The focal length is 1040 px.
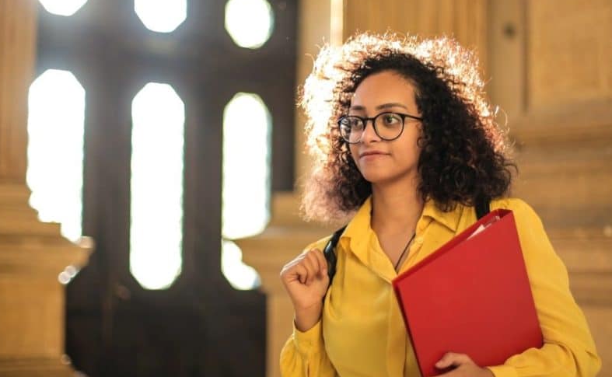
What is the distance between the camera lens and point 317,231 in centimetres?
499

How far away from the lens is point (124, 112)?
880 centimetres

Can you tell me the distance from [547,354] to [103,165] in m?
7.01

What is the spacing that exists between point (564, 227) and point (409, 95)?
4.83ft

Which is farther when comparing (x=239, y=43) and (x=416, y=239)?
(x=239, y=43)

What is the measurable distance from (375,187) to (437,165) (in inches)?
6.1

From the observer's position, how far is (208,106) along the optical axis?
366 inches

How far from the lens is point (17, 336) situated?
19.2 ft

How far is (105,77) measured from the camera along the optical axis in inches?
344

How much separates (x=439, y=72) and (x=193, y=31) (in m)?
7.10

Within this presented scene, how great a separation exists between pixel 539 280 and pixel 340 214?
24.9 inches

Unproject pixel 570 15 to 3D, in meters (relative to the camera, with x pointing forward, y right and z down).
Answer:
(3.76, 0.96, -0.63)

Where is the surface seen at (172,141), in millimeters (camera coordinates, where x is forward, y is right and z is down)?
(9128, -1168, -408)

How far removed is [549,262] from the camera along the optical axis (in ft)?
6.76

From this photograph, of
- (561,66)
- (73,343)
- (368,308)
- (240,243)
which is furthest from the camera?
(73,343)

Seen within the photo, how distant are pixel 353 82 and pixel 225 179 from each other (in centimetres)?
707

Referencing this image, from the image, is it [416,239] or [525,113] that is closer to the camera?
[416,239]

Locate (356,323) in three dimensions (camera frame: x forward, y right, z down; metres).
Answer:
(2.15, 0.10, 0.28)

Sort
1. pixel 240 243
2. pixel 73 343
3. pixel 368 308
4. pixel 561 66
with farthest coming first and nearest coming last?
pixel 73 343
pixel 240 243
pixel 561 66
pixel 368 308

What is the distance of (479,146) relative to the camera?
233cm

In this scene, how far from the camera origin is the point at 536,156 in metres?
3.79

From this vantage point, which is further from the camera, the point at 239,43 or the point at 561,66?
the point at 239,43

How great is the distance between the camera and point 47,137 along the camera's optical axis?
8.38m
